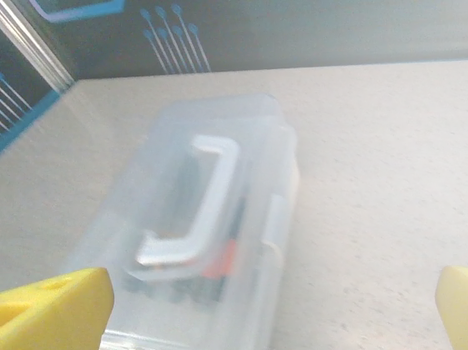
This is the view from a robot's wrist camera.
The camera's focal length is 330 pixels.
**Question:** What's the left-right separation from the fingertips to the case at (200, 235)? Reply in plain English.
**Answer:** Looks like 2.0 inches left.

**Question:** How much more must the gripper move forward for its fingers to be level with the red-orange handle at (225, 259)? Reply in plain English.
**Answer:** 4.8 inches from the fingertips.

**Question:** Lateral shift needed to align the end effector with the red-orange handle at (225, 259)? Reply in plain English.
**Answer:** About 1.4 inches left.

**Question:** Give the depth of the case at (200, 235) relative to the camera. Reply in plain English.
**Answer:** Maybe 9.5 inches.

